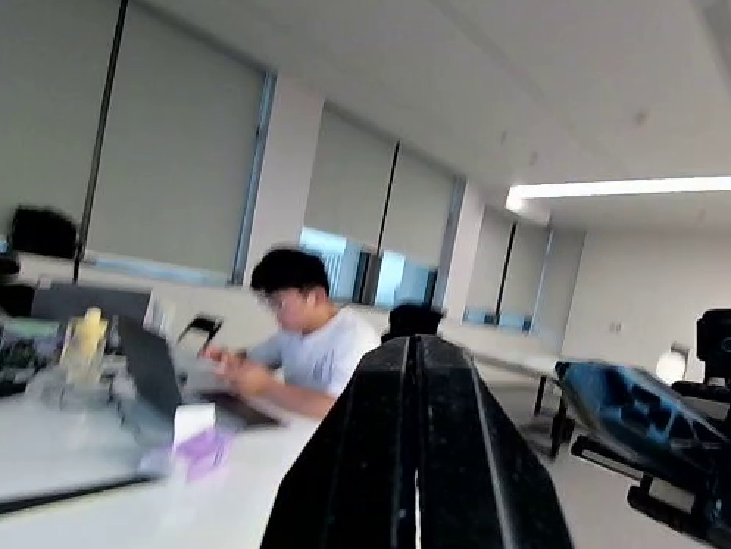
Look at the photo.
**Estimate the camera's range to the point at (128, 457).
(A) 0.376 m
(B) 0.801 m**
B

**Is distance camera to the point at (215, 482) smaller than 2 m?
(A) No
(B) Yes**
B

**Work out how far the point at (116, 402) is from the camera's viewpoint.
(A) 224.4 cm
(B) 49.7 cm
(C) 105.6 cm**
C

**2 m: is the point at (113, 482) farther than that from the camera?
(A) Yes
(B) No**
B

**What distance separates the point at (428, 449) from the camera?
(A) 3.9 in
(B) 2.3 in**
B

